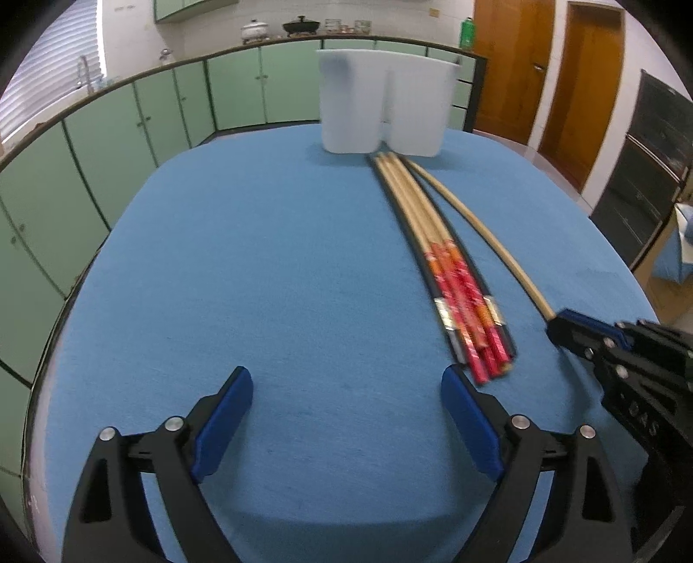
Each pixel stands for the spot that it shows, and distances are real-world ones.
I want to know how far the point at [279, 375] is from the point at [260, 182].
They're about 7.3 inches apart.
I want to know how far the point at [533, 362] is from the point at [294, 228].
They're about 7.0 inches apart.
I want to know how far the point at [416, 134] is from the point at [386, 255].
They're about 7.1 inches apart.
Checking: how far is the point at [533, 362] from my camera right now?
It's 4.8 inches away.
